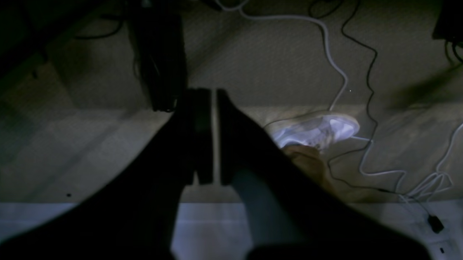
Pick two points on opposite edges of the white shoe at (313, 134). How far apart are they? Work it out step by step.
Actual size ≈ 12.5 cm
Opposite edges: (309, 113), (316, 148)
Apparent size = √((316 − 309)² + (148 − 113)²) = 36 px
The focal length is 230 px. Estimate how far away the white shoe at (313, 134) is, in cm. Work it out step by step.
Depth = focal length × actual size / apparent size = 230 × 12.5 / 36 = 79.9 cm
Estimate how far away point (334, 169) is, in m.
1.003
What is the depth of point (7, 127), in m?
0.813
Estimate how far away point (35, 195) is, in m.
1.092
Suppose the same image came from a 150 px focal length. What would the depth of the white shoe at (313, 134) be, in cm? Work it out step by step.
Depth = focal length × actual size / apparent size = 150 × 12.5 / 36 = 52.1 cm
